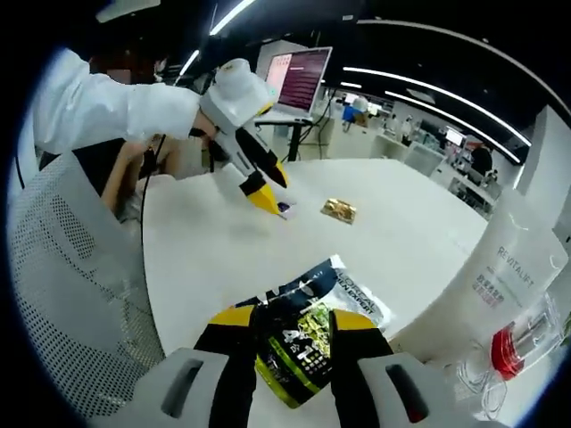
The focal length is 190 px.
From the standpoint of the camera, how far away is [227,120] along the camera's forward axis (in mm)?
176

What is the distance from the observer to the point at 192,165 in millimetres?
1443

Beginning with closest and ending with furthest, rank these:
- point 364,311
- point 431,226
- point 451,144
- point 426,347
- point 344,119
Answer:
1. point 426,347
2. point 364,311
3. point 431,226
4. point 344,119
5. point 451,144

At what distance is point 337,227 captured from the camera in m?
0.316

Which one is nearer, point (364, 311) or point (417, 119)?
point (364, 311)

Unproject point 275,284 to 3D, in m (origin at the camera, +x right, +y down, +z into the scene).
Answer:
(-0.025, 0.071, 0.207)

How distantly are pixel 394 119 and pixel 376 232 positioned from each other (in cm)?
536.0

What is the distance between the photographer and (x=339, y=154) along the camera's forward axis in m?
2.765

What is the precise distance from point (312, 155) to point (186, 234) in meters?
3.058

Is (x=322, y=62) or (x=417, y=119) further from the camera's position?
(x=417, y=119)

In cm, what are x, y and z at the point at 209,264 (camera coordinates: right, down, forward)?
(-10.8, 5.1, 21.0)

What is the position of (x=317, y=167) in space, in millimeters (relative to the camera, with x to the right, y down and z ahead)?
(59, -165, 540)

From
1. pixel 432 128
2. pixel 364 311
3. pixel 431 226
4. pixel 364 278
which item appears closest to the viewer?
pixel 364 311

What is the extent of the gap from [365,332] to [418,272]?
248 mm

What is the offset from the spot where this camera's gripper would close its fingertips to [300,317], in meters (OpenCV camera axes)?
(-0.008, 0.041, 0.046)

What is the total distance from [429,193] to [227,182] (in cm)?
71.8

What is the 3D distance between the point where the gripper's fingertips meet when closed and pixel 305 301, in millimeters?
69

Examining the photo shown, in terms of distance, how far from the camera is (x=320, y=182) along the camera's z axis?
0.455m

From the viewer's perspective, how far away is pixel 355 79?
3869 mm

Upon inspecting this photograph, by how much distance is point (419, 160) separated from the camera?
1440mm

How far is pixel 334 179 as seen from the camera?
48.7 cm

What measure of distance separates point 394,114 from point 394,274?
5.562 m

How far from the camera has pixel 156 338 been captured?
0.122 metres

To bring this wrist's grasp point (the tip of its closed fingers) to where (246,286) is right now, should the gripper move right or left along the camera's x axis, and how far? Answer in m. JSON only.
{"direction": "left", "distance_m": 0.068}

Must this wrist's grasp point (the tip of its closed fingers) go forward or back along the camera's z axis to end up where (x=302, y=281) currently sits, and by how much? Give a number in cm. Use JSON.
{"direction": "forward", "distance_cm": 8.6}

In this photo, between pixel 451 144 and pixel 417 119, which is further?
pixel 417 119

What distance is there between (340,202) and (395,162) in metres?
0.743
